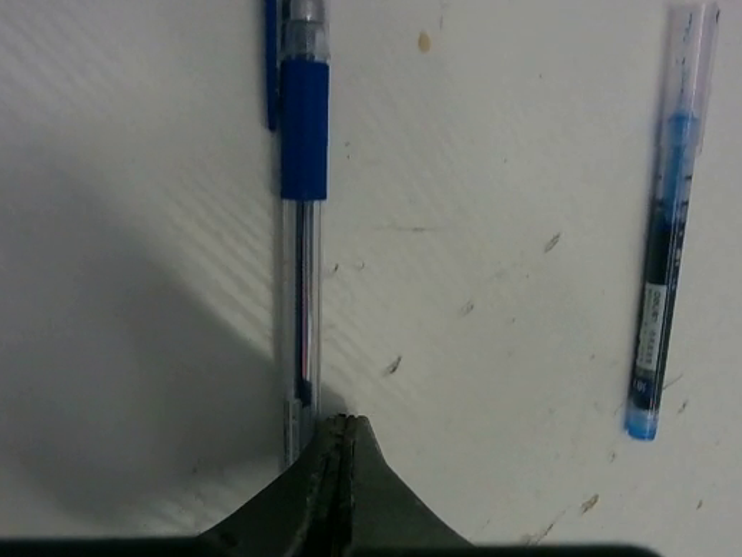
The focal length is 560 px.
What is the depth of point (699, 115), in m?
0.173
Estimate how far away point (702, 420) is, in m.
0.223
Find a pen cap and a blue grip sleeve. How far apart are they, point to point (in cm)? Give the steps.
Pen cap: pixel (692, 22), depth ≈ 16.8 cm
Blue grip sleeve: pixel (304, 79), depth ≈ 11.8 cm
Difference across the image ≈ 11.8 cm
Depth difference = 16.8 - 11.8 = 5.0 cm
Straight-line distance = √(difference across the image² + depth difference²) = √(11.8² + 5.0²) = 12.8 cm
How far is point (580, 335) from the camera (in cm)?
18.1
